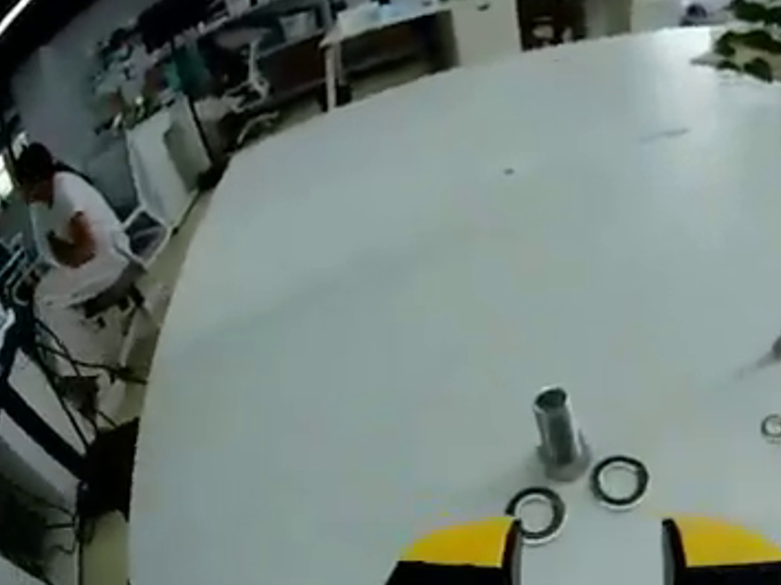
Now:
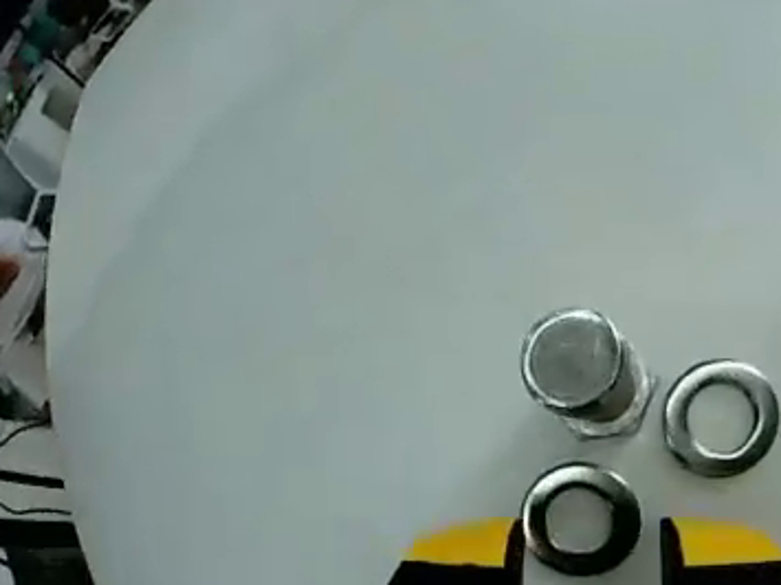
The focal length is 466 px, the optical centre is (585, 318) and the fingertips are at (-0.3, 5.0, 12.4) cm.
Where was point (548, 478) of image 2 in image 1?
[523, 492]
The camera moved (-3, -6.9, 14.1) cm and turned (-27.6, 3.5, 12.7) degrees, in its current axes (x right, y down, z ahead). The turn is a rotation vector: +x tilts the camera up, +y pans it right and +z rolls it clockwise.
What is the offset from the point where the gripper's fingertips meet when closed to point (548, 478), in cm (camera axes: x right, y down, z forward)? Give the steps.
Match in image 1: (523, 492)
Lens distortion: small
Corrected for the turn = (523, 492) rotated by (27.6, -3.5, -12.7) degrees = (512, 274)
Disparity in y = 274 − 478 = -204 px
Pixels from centre = 274 − 318 = -44 px
Depth = (focal length × move down − pixels from centre × move ahead) / disparity = (466 × (-6.9) − (-44) × 14.1) / (-204) = (-3215.4 − (-620.4)) / (-204) = -2595 / (-204) = 12.7 cm
Right of the camera = (x − centre x) × depth / focal length = (548 − 585) × 12.7 / 466 = -1.0 cm
Down from the camera = (y − centre y) × depth / focal length = (478 − 318) × 12.7 / 466 = 4.4 cm
Offset = (right, down, depth) − fingertips = (-1.0, 4.4, 12.7) − (-0.3, 5.0, 12.4) = (-0.7, -0.6, 0.3) cm
Would the fingertips close on that exact spot? yes
